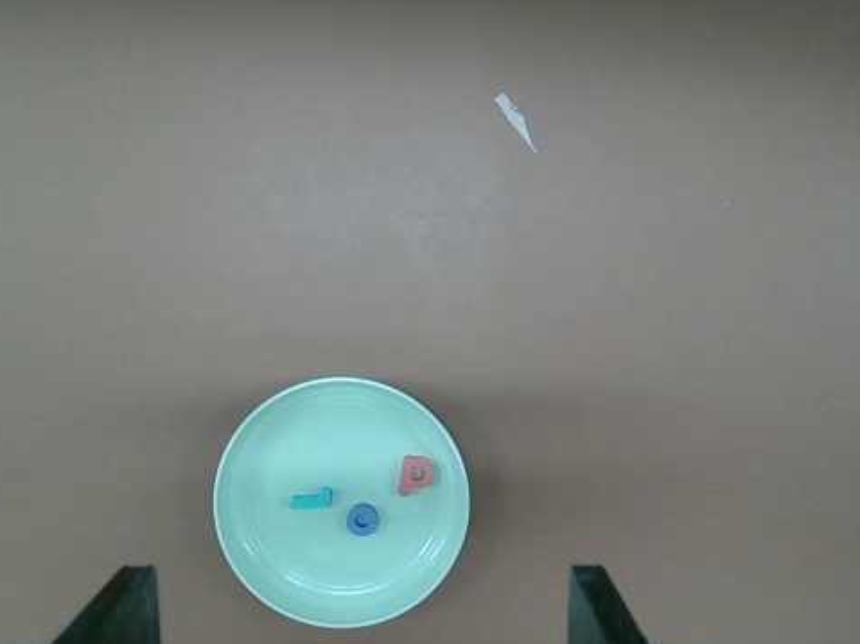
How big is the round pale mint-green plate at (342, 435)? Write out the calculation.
Real size: about 19.6 cm
Edge pixels: (252, 591), (430, 413)
Size in the image = sqrt((430 - 252)^2 + (591 - 413)^2) = 252 px
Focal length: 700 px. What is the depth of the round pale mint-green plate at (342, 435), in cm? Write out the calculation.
Distance = focal length * real size / size in the image = 700 * 19.6 / 252 = 54.4 cm
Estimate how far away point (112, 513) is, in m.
0.561
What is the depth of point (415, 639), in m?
0.570
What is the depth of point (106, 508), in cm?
56.1
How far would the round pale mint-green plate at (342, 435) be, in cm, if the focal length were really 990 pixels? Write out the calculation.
Distance = focal length * real size / size in the image = 990 * 19.6 / 252 = 77.0 cm
